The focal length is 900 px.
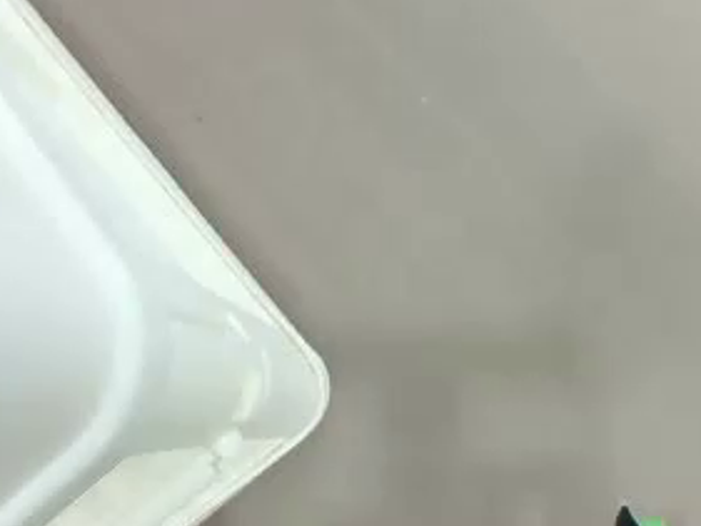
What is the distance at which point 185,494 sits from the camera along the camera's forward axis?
0.237 m

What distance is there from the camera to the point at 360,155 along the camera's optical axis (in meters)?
0.258

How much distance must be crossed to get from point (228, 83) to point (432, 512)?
138 mm

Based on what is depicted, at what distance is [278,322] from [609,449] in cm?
9.7

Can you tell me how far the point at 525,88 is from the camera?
25.6cm

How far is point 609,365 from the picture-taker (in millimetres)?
240

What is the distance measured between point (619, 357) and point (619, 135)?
0.208 feet

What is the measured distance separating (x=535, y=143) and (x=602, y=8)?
4.9cm

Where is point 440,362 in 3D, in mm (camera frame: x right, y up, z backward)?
(25, -27, -245)

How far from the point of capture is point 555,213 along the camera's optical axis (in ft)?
0.817

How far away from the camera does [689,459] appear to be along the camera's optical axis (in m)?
0.233

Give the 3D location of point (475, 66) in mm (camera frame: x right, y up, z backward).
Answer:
(36, 58, -259)

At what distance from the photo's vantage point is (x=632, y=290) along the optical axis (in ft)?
0.797

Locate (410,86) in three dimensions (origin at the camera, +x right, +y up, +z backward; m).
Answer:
(0.018, 0.052, -0.260)

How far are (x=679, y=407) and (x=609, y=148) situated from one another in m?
0.075

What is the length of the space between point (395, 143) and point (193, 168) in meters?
0.059

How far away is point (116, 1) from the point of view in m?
0.274

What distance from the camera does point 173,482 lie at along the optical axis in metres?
0.238
